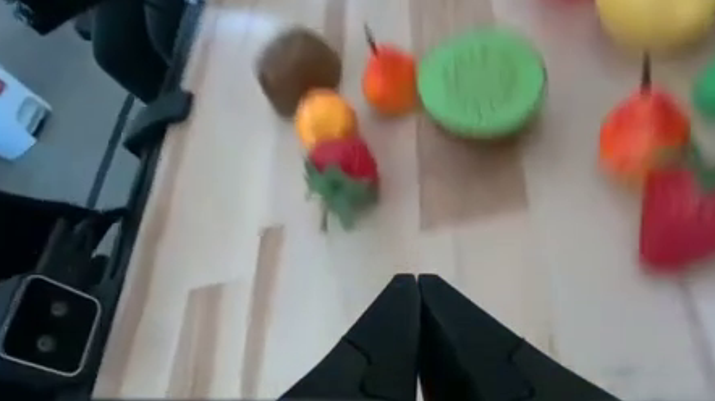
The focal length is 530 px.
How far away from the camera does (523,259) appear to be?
0.638 ft

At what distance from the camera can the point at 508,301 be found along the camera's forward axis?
0.621 feet

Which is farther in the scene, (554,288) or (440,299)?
(554,288)

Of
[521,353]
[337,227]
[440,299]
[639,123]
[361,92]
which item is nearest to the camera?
[521,353]

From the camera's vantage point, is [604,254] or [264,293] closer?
[604,254]

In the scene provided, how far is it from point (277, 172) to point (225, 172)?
42mm

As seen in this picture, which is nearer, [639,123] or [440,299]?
[440,299]

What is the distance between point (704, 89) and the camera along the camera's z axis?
18.7 centimetres

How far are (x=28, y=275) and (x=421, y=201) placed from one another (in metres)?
0.196

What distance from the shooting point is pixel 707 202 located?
14.7cm

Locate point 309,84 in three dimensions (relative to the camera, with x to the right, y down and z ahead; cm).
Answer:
(-2.6, -6.5, 29.5)

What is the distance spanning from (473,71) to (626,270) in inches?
3.71

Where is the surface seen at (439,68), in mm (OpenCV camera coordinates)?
(33, -54, 214)

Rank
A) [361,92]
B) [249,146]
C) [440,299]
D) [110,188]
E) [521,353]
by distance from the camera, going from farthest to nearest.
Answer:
[110,188] > [249,146] > [361,92] > [440,299] > [521,353]

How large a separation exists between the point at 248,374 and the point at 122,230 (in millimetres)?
156

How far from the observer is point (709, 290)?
0.159 metres

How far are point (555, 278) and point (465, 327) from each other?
0.121 metres

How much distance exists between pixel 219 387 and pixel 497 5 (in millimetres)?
233

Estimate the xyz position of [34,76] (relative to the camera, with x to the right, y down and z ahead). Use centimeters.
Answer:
(-189.0, -72.5, 309.7)

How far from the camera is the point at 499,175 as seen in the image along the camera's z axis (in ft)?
0.718

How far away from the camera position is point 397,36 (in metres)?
0.302

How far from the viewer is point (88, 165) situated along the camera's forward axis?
87.04 inches

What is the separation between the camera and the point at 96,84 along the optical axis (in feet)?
8.595
